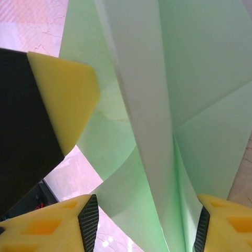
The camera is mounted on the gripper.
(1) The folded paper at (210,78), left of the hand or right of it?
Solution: right
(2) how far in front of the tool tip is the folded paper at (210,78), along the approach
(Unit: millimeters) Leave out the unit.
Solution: 16
